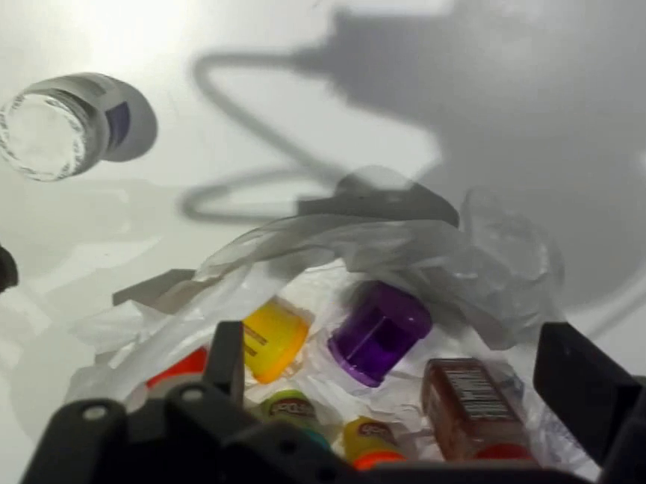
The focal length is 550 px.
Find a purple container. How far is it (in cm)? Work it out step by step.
Position in the image: (383, 333)
Opposite edges: (340, 366), (409, 294)
Span in the image = sqrt((409 - 340)^2 + (366 - 294)^2) = 100 px
Actual span ≈ 6.4 cm
Distance from the camera = focal length * actual span / span in the image = 550 * 6.4 / 100 = 35.2 cm
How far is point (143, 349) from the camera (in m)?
0.279
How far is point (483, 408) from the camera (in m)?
0.346
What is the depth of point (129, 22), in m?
0.302
